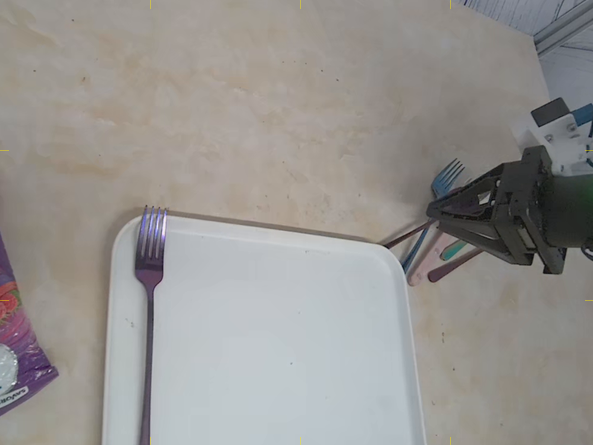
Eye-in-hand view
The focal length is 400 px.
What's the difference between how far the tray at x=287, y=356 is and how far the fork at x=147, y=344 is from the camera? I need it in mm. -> Approximately 74 mm
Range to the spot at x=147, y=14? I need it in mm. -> Approximately 380 mm
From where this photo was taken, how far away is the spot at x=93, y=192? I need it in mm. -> Approximately 298 mm
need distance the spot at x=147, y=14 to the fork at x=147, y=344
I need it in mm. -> Approximately 296 mm
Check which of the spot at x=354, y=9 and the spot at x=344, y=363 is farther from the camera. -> The spot at x=354, y=9
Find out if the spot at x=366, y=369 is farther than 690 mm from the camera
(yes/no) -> No
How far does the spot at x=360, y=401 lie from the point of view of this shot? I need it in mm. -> Approximately 393 mm
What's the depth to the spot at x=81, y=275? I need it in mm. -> Approximately 276 mm
